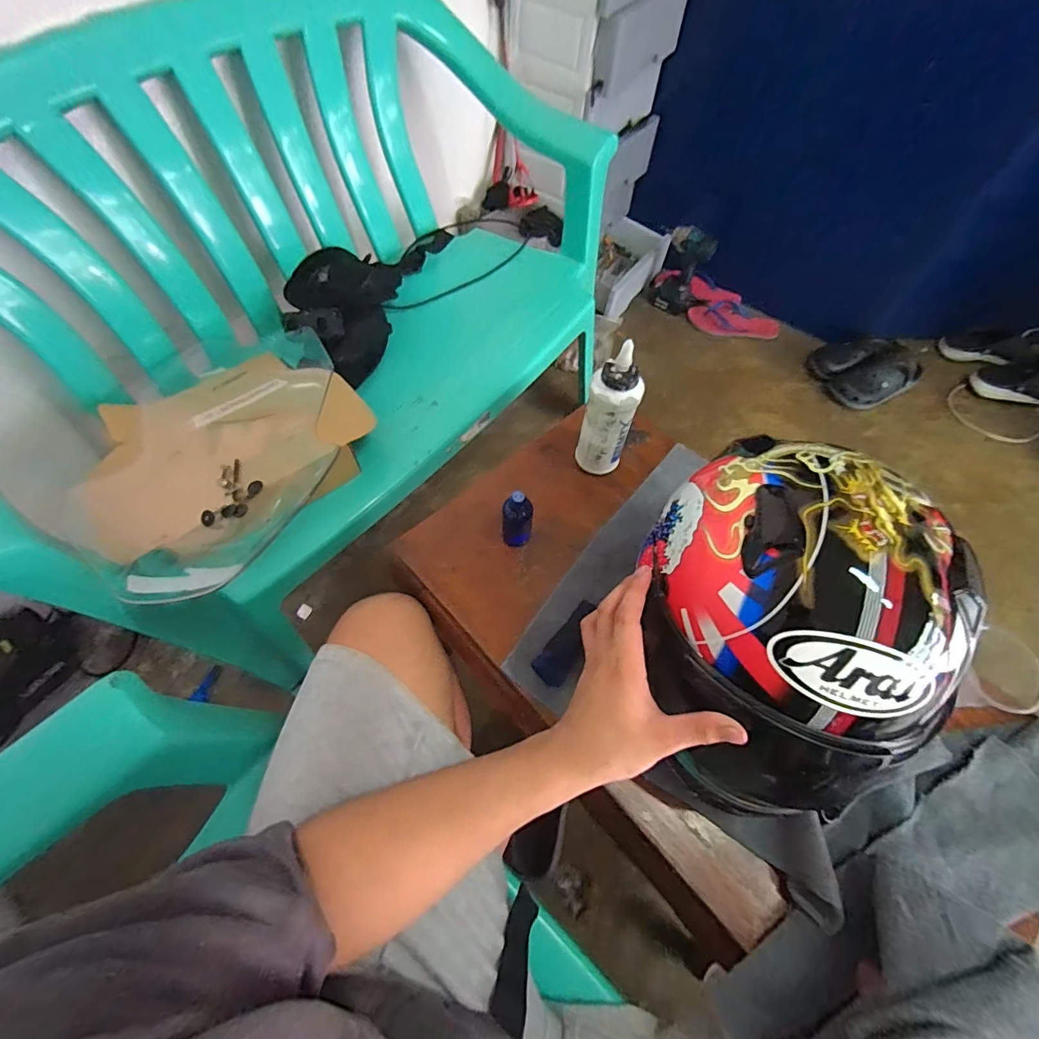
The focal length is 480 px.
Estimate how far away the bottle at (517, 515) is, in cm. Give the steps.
Endpoints: (517, 490), (517, 548)
Physical span ≈ 7.1 cm
Span in pixels = 548 - 490 = 58 px
Distance from the camera = focal length × physical span / span in pixels = 480 × 7.1 / 58 = 58.8 cm
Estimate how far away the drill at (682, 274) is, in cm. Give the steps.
Endpoints: (699, 228), (665, 312)
Physical span ≈ 27.3 cm
Span in pixels = √((699 - 665)² + (312 - 228)²) = 91 px
Distance from the camera = focal length × physical span / span in pixels = 480 × 27.3 / 91 = 144.0 cm
